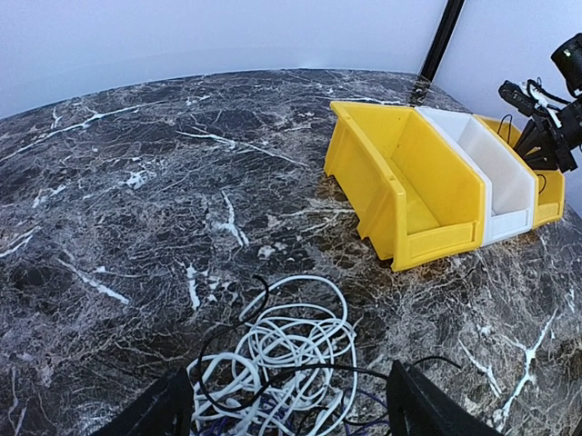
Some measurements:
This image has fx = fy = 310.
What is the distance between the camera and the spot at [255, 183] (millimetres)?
323 millimetres.
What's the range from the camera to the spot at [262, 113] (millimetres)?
420 millimetres.
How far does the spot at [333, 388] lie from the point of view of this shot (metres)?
0.199 metres.
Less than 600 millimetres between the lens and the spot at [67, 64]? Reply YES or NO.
YES.
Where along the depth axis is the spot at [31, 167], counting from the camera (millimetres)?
289 millimetres.
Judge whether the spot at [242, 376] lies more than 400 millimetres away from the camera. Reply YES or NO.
NO.
